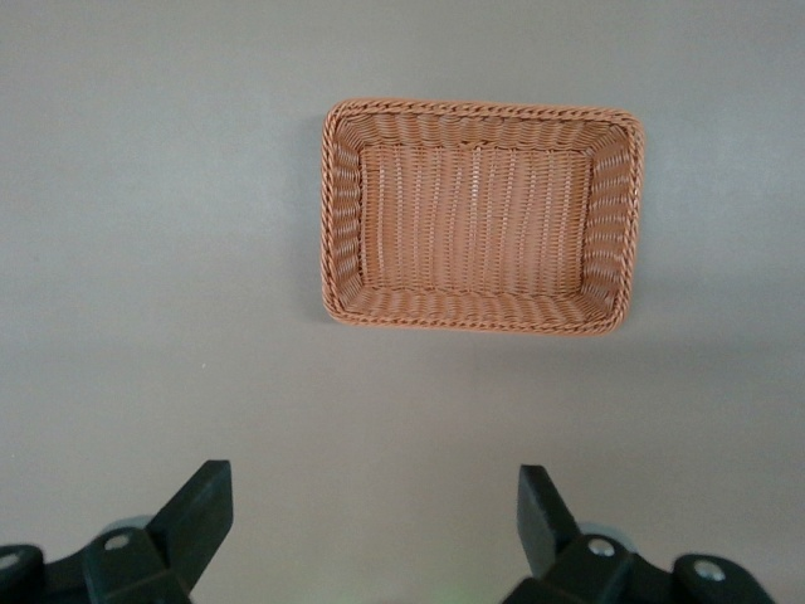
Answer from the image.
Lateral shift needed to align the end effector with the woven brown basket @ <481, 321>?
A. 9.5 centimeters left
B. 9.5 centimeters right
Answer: B.
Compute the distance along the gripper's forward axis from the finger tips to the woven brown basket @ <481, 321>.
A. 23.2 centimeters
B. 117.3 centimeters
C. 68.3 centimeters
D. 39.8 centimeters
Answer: D.
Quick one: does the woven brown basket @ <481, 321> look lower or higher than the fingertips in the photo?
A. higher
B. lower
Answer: A.
